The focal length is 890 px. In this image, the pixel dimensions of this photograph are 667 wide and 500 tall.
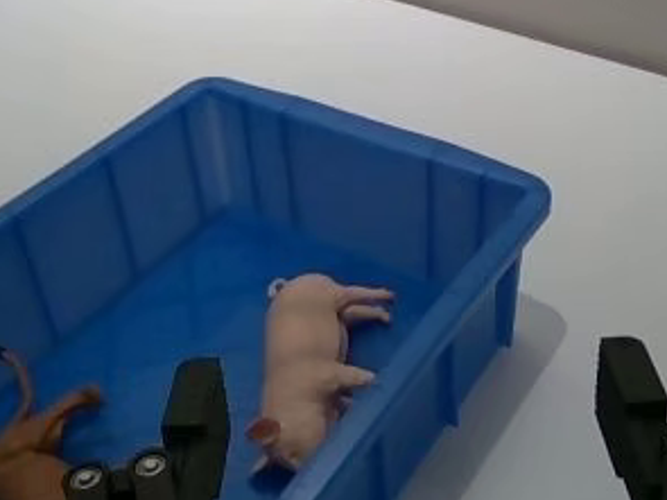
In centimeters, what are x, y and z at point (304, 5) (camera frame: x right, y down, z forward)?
(-2.1, -17.4, 62.3)

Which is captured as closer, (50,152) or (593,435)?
(593,435)

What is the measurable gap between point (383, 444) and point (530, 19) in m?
0.379

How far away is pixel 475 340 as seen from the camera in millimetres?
338

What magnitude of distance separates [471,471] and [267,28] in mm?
368

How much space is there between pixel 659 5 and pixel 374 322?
0.930 ft

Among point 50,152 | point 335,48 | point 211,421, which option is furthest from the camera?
point 335,48

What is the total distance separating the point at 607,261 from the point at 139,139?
21.8 centimetres

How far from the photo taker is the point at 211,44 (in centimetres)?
59.0

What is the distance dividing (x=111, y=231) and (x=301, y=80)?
203 mm

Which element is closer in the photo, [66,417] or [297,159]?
[66,417]

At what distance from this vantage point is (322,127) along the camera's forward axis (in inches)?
15.01

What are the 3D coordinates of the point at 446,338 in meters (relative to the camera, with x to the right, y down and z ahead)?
(0.037, 0.028, 0.289)

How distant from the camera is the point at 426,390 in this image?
12.16 inches

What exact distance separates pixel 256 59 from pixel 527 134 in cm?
18.7

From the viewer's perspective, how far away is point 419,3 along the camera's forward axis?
2.030ft

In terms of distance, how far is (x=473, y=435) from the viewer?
1.120 feet

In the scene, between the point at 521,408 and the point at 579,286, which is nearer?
the point at 521,408

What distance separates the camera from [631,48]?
0.541 metres

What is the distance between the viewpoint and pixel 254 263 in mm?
418

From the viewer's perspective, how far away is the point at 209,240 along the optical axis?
430 millimetres

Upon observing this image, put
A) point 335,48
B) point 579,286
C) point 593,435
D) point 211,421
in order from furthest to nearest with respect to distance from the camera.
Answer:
point 335,48
point 579,286
point 593,435
point 211,421

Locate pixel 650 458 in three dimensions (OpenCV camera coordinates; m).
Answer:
(0.054, 0.035, 0.152)
